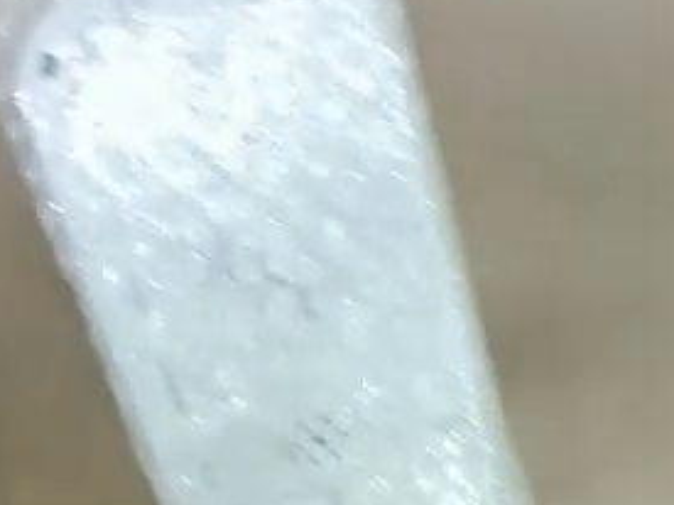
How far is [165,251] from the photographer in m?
0.169

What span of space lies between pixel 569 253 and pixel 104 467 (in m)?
0.144

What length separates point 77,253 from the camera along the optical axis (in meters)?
0.169

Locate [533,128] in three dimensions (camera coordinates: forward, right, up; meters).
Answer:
(0.221, 0.050, 0.032)

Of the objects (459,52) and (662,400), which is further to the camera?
(662,400)

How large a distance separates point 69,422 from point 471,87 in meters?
0.142

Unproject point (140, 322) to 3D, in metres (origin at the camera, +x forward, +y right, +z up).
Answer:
(0.173, -0.039, -0.013)

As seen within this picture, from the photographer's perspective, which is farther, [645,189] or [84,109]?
[645,189]

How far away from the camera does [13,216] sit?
0.221m

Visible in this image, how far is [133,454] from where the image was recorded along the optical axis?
24.2cm

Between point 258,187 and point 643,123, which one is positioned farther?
point 643,123

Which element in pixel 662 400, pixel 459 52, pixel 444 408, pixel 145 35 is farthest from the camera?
pixel 662 400

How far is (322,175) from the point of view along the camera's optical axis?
165mm

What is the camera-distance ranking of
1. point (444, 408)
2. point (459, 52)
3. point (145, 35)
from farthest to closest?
point (459, 52), point (444, 408), point (145, 35)

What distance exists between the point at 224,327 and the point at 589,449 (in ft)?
0.429

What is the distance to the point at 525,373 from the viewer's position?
241 millimetres

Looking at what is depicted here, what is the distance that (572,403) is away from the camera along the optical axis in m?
0.244

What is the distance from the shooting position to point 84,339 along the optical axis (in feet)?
0.761

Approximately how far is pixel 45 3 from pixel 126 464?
13.7cm

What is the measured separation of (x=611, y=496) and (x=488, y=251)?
0.090 m

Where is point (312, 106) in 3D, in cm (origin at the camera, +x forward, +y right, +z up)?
(16.2, -0.5, 2.7)

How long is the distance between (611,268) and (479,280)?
3.7cm

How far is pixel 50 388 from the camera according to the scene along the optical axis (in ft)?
0.772
